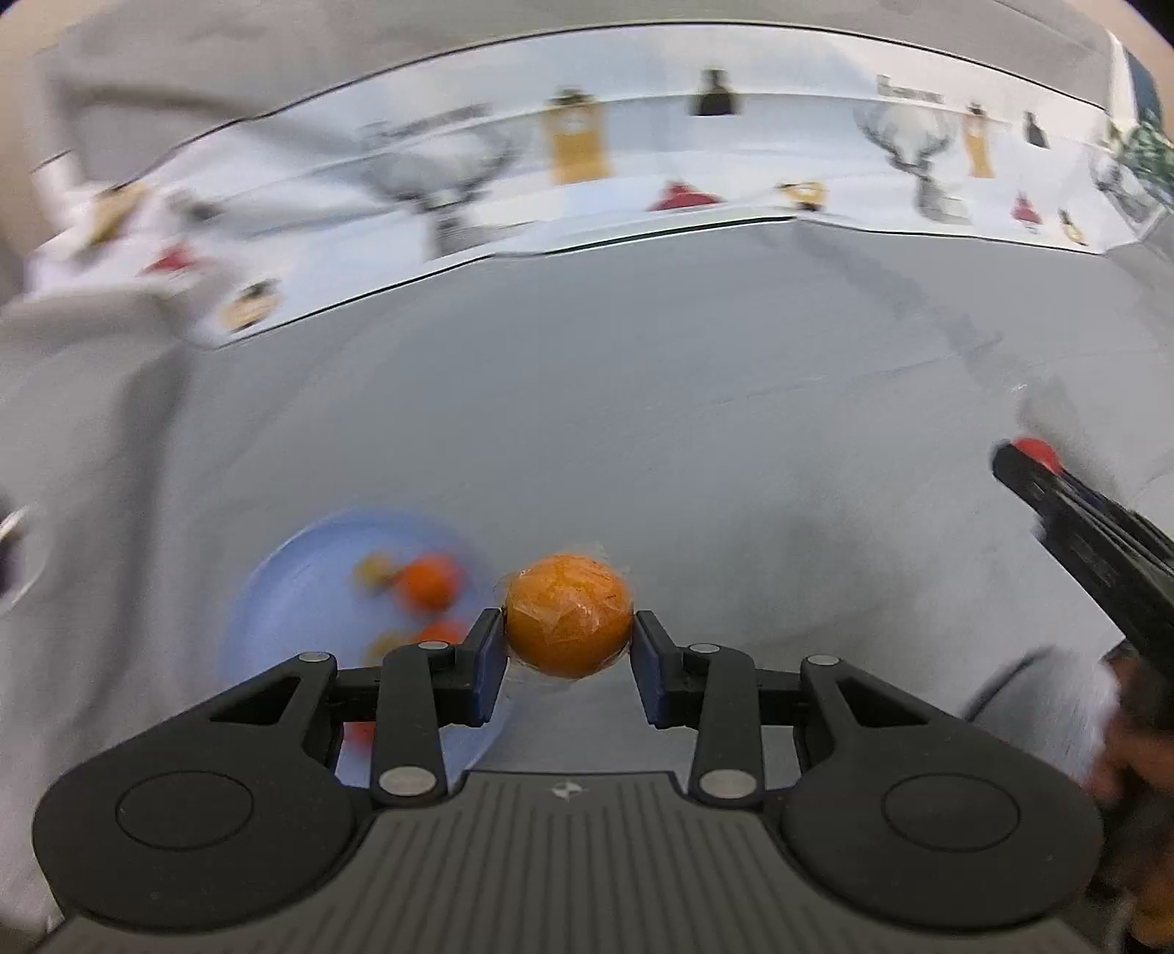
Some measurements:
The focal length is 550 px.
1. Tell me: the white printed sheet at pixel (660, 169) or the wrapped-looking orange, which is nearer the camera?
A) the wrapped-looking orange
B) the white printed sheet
A
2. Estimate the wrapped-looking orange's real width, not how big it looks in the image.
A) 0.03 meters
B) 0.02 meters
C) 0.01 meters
A
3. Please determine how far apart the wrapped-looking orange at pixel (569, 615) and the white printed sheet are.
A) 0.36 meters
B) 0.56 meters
B
